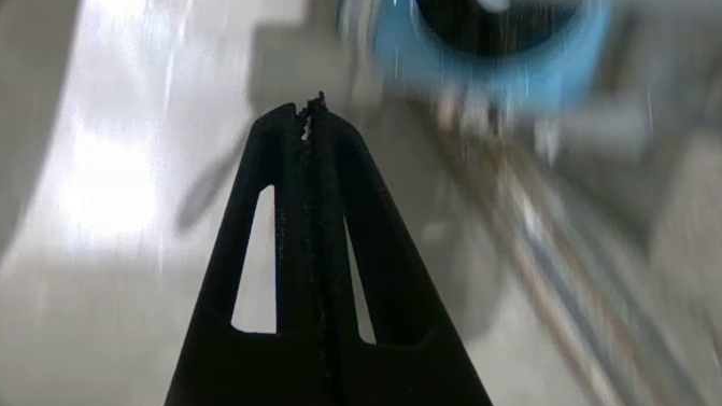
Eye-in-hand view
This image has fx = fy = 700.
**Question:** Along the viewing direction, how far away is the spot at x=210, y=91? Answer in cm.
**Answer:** 46.3cm

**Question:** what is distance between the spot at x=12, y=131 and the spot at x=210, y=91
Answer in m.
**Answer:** 0.142m

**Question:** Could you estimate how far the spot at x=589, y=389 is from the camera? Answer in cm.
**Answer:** 57.7cm

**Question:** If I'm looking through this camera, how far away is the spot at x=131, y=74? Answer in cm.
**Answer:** 44.7cm

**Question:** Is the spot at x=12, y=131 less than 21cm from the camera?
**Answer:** No

